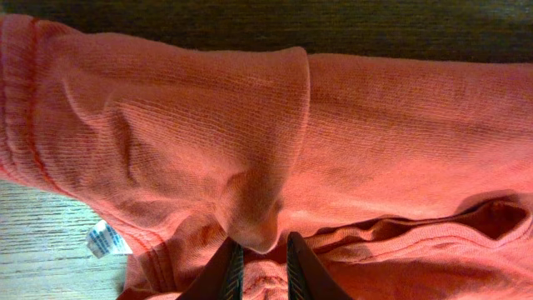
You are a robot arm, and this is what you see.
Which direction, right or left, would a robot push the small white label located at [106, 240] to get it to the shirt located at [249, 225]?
right
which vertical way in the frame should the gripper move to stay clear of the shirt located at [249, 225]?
down
